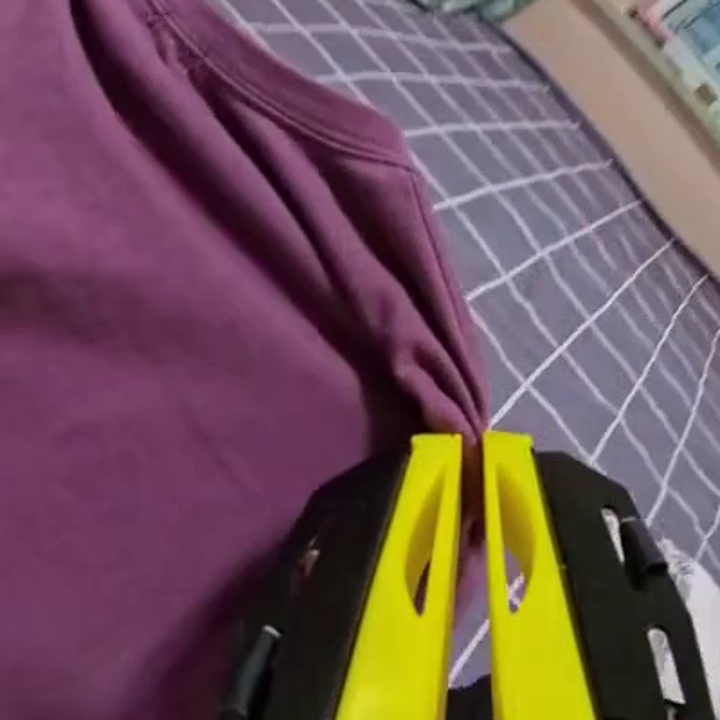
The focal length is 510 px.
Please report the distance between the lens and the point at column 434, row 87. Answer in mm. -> about 1211 mm
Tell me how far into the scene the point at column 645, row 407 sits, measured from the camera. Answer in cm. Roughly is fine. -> about 99 cm
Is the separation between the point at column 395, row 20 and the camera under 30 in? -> no
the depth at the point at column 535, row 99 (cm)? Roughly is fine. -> about 154 cm
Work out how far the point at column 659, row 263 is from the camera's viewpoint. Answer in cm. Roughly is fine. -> about 142 cm
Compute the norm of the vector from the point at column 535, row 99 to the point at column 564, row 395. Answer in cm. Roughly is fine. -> about 117 cm
